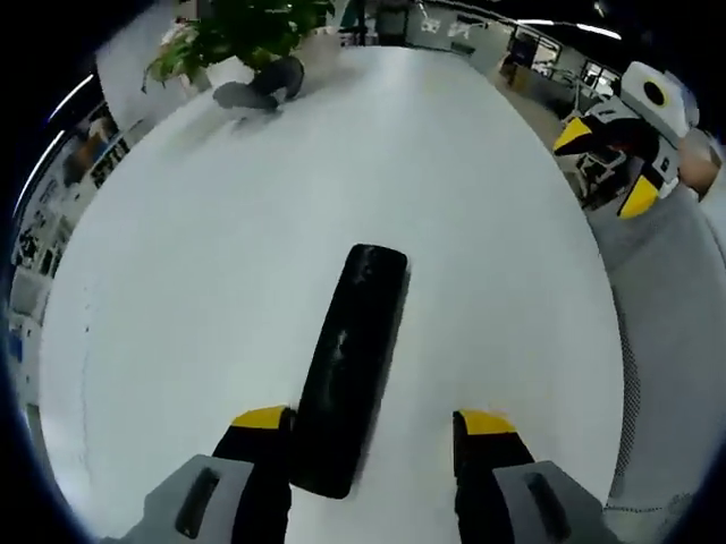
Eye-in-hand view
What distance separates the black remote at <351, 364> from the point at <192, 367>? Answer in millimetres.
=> 120 millimetres
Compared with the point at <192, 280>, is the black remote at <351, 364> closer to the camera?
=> yes
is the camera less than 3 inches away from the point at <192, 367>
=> no
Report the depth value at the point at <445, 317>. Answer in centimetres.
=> 14.7 centimetres
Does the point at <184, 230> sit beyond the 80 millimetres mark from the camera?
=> yes
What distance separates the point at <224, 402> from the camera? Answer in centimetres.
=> 12.1 centimetres
